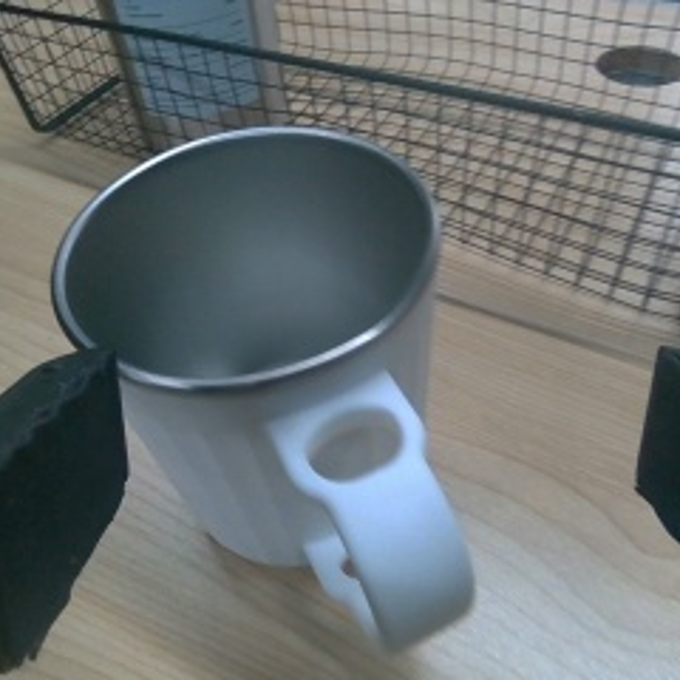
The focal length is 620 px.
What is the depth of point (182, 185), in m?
0.167
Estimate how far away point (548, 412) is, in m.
0.216
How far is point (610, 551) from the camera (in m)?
0.184
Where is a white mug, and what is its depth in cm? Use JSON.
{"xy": [276, 383], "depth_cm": 11.8}
